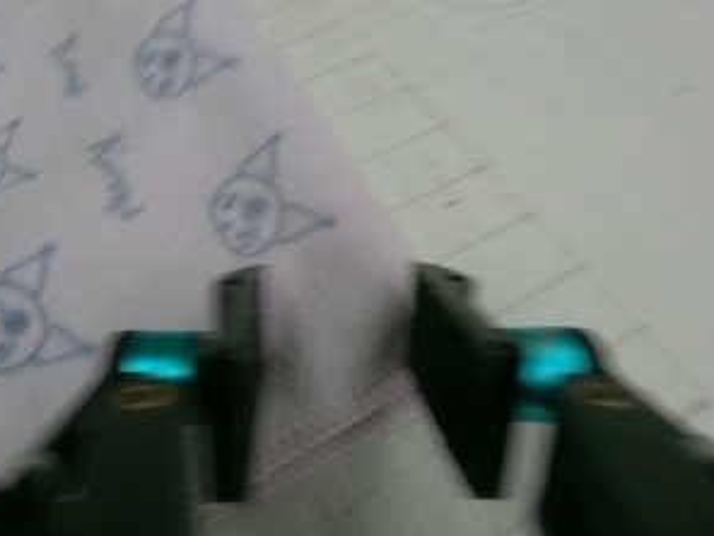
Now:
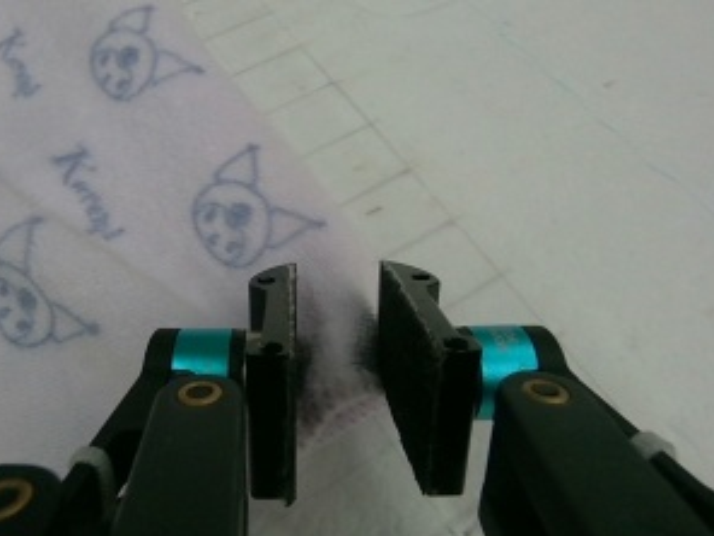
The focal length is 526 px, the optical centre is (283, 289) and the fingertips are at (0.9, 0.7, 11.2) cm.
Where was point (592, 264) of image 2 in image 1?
[674, 259]
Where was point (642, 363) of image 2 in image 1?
out of view
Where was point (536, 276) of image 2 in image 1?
[618, 269]
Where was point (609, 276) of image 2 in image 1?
[692, 271]
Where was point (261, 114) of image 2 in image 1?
[329, 115]
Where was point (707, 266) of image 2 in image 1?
out of view
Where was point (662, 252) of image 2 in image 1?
out of view
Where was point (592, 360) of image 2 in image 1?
[680, 353]
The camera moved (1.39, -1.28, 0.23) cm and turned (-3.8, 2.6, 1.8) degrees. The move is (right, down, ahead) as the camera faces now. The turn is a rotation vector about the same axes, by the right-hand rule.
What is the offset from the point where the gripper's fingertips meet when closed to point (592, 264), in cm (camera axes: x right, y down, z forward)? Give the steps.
Same point in image 1: (674, 259)
Lens distortion: small
With the camera's turn undone = (674, 259) rotated by (3.8, -2.6, -1.8) degrees = (639, 214)
Parallax in y = 214 - 264 = -50 px
Pixels from centre = 214 - 289 = -75 px
Depth = (focal length × move down - pixels from centre × move ahead) / parallax = (526 × (-1.28) - (-75) × 0.23) / (-50) = (-673.28 - (-17.25)) / (-50) = -656.03 / (-50) = 13.1 cm
Right of the camera = (x - centre x) × depth / focal length = (592 - 283) × 13.1 / 526 = 7.7 cm
Down from the camera = (y - centre y) × depth / focal length = (264 - 289) × 13.1 / 526 = -0.6 cm
Offset = (right, down, depth) - fingertips = (7.7, -0.6, 13.1) - (0.9, 0.7, 11.2) = (6.8, -1.3, 1.9) cm
Between the fingers? no
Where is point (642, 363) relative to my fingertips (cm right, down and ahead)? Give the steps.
Same point in image 1: out of view, so can't triangulate
Depth by eye ≈ 12.1 cm
Right of the camera = (x - centre x) × depth / focal length = (642 - 283) × 12.1 / 526 = 8.3 cm
Down from the camera = (y - centre y) × depth / focal length = (363 - 289) × 12.1 / 526 = 1.7 cm
Offset = (right, down, depth) - fingertips = (8.3, 1.7, 12.1) - (0.9, 0.7, 11.2) = (7.4, 1.0, 0.9) cm
Between the fingers? no
